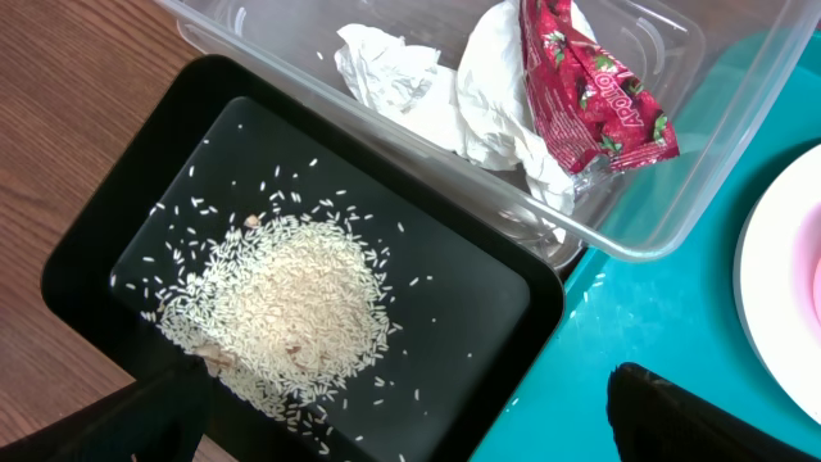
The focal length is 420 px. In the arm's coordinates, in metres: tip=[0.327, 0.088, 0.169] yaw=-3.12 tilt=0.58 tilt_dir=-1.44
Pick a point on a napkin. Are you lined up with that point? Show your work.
Napkin: pixel (398, 84)
Where the gripper would land: (429, 317)
Gap right in the image ≈ -0.014 m
Gap up in the image ≈ 0.123 m
Image right, in the arm's axes = (cos(yaw), sin(yaw)) = (cos(-3.12), sin(-3.12)) = (-1.000, -0.022)
Image up, in the arm's axes = (-sin(yaw), cos(yaw)) = (0.022, -1.000)
Move = gap right × image right + gap up × image up = -0.014 × (-1.000, -0.022) + 0.123 × (0.022, -1.000) = (0.017, -0.123) m
New position = tip + move = (0.327, 0.088) + (0.017, -0.123) = (0.344, -0.035) m
Length of the move = √(0.017² + (-0.123)²) = 0.124 m
Lined up (within 0.02 m)? 0.124 ≥ 0.02, so no
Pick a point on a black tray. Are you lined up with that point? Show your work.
Black tray: pixel (473, 282)
Where the gripper would land: (429, 317)
Gap right in the image ≈ 0.028 m
Gap up in the image ≈ 0.022 m
Image right, in the arm's axes = (cos(yaw), sin(yaw)) = (cos(-3.12), sin(-3.12)) = (-1.000, -0.022)
Image up, in the arm's axes = (-sin(yaw), cos(yaw)) = (0.022, -1.000)
Move = gap right × image right + gap up × image up = 0.028 × (-1.000, -0.022) + 0.022 × (0.022, -1.000) = (-0.028, -0.023) m
New position = tip + move = (0.327, 0.088) + (-0.028, -0.023) = (0.299, 0.065) m
Length of the move = √((-0.028)² + (-0.023)²) = 0.036 m
Lined up (within 0.02 m)? 0.036 ≥ 0.02, so no
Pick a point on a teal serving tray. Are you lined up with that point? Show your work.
Teal serving tray: pixel (667, 308)
Where the gripper would land: (429, 317)
Gap right in the image ≈ 0.147 m
Gap up in the image ≈ 0.007 m
Image right, in the arm's axes = (cos(yaw), sin(yaw)) = (cos(-3.12), sin(-3.12)) = (-1.000, -0.022)
Image up, in the arm's axes = (-sin(yaw), cos(yaw)) = (0.022, -1.000)
Move = gap right × image right + gap up × image up = 0.147 × (-1.000, -0.022) + 0.007 × (0.022, -1.000) = (-0.147, -0.010) m
New position = tip + move = (0.327, 0.088) + (-0.147, -0.010) = (0.180, 0.078) m
Length of the move = √((-0.147)² + (-0.010)²) = 0.147 m
Lined up (within 0.02 m)? 0.147 ≥ 0.02, so no
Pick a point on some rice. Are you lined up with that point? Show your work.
Rice: pixel (282, 308)
Where the gripper would land: (429, 317)
Gap right in the image ≈ -0.095 m
Gap up in the image ≈ 0.004 m
Image right, in the arm's axes = (cos(yaw), sin(yaw)) = (cos(-3.12), sin(-3.12)) = (-1.000, -0.022)
Image up, in the arm's axes = (-sin(yaw), cos(yaw)) = (0.022, -1.000)
Move = gap right × image right + gap up × image up = -0.095 × (-1.000, -0.022) + 0.004 × (0.022, -1.000) = (0.095, -0.002) m
New position = tip + move = (0.327, 0.088) + (0.095, -0.002) = (0.422, 0.086) m
Length of the move = √(0.095² + (-0.002)²) = 0.095 m
Lined up (within 0.02 m)? 0.095 ≥ 0.02, so no
